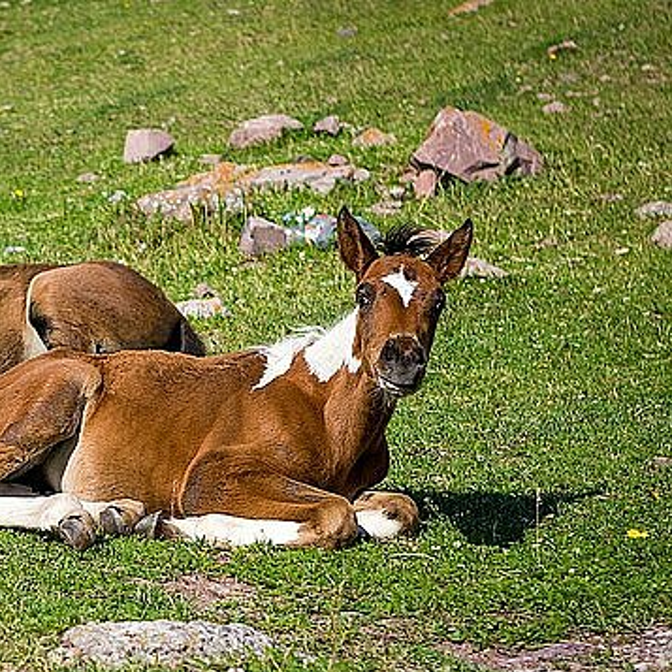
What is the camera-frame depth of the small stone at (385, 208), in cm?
1732.8
